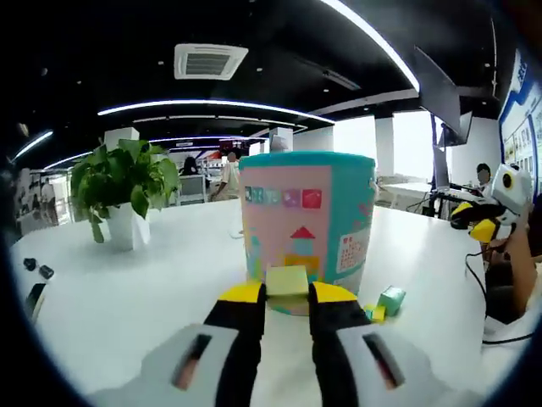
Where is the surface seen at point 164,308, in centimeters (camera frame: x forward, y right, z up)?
(19.2, -17.8, -15.3)

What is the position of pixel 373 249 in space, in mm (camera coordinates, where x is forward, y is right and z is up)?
(388, 223, -106)

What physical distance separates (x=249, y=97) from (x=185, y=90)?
5.384 ft

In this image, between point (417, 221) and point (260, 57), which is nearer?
point (417, 221)

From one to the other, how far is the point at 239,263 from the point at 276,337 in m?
0.201

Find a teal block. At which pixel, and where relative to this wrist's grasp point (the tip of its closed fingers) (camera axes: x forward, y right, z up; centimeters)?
[392,298], offset (5.5, 14.7, -7.1)

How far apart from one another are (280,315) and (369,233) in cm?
16.1

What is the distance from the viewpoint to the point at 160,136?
511.2 centimetres

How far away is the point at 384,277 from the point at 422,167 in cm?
474.7

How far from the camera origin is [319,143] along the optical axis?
5.953m

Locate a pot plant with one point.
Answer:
[123, 182]

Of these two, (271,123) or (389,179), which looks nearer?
(389,179)

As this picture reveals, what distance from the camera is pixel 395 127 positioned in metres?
3.848

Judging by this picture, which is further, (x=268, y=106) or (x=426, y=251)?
(x=268, y=106)

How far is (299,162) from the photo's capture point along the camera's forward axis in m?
0.166

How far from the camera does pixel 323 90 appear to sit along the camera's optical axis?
3534 millimetres

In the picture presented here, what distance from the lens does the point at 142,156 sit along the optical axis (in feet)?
1.144

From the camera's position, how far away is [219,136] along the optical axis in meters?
6.195

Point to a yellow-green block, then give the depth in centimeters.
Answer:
[287, 280], 12.3 centimeters

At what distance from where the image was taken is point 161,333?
0.472ft
